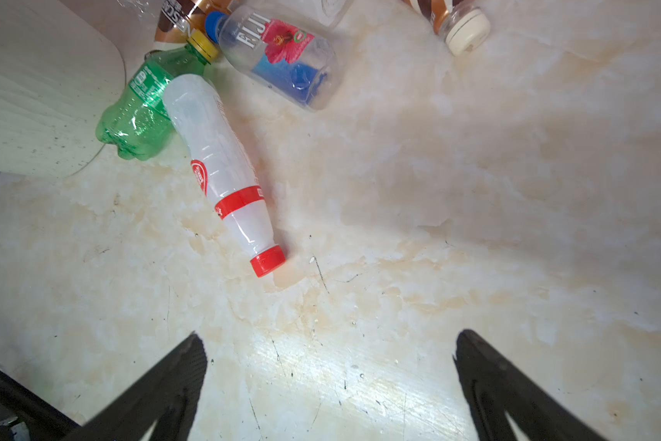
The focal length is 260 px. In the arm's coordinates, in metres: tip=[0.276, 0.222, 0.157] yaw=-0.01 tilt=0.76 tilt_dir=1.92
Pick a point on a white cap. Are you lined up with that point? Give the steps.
White cap: pixel (467, 34)
Where the gripper would land if lowered vertically: (378, 297)
Error right in the image ≈ 0.087 m
Error up in the image ≈ 0.201 m
Image right, in the arm's axes = (cos(yaw), sin(yaw)) = (cos(-0.01), sin(-0.01)) = (1.000, -0.010)
Image up, in the arm's axes = (-sin(yaw), cos(yaw)) = (0.010, 1.000)
Move = error right * image right + error up * image up = 0.087 * (1.000, -0.010) + 0.201 * (0.010, 1.000) = (0.089, 0.200) m
New position = tip + move = (0.276, 0.222) + (0.089, 0.200) = (0.365, 0.422) m
Distance to move = sqrt(0.089^2 + 0.200^2) = 0.219 m
Lined up (within 0.02 m)? 0.219 >= 0.02, so no
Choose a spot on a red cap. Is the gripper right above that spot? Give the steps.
Red cap: pixel (272, 258)
Where the gripper would land if lowered vertically: (378, 297)
Error right in the image ≈ -0.091 m
Error up in the image ≈ 0.032 m
Image right, in the arm's axes = (cos(yaw), sin(yaw)) = (cos(-0.01), sin(-0.01)) = (1.000, -0.010)
Image up, in the arm's axes = (-sin(yaw), cos(yaw)) = (0.010, 1.000)
Move = error right * image right + error up * image up = -0.091 * (1.000, -0.010) + 0.032 * (0.010, 1.000) = (-0.091, 0.033) m
New position = tip + move = (0.276, 0.222) + (-0.091, 0.033) = (0.185, 0.255) m
Distance to move = sqrt((-0.091)^2 + 0.033^2) = 0.097 m
Lined up (within 0.02 m)? 0.097 >= 0.02, so no
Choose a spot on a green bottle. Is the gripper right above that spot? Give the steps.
Green bottle: pixel (135, 126)
Where the gripper would land if lowered vertically: (378, 297)
Error right in the image ≈ -0.254 m
Error up in the image ≈ 0.167 m
Image right, in the arm's axes = (cos(yaw), sin(yaw)) = (cos(-0.01), sin(-0.01)) = (1.000, -0.010)
Image up, in the arm's axes = (-sin(yaw), cos(yaw)) = (0.010, 1.000)
Move = error right * image right + error up * image up = -0.254 * (1.000, -0.010) + 0.167 * (0.010, 1.000) = (-0.252, 0.170) m
New position = tip + move = (0.276, 0.222) + (-0.252, 0.170) = (0.024, 0.392) m
Distance to move = sqrt((-0.252)^2 + 0.170^2) = 0.304 m
Lined up (within 0.02 m)? 0.304 >= 0.02, so no
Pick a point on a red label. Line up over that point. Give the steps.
Red label: pixel (243, 197)
Where the gripper would land if lowered vertically: (378, 297)
Error right in the image ≈ -0.115 m
Error up in the image ≈ 0.084 m
Image right, in the arm's axes = (cos(yaw), sin(yaw)) = (cos(-0.01), sin(-0.01)) = (1.000, -0.010)
Image up, in the arm's axes = (-sin(yaw), cos(yaw)) = (0.010, 1.000)
Move = error right * image right + error up * image up = -0.115 * (1.000, -0.010) + 0.084 * (0.010, 1.000) = (-0.114, 0.085) m
New position = tip + move = (0.276, 0.222) + (-0.114, 0.085) = (0.162, 0.307) m
Distance to move = sqrt((-0.114)^2 + 0.085^2) = 0.142 m
Lined up before the move (within 0.02 m)? 0.142 >= 0.02, so no
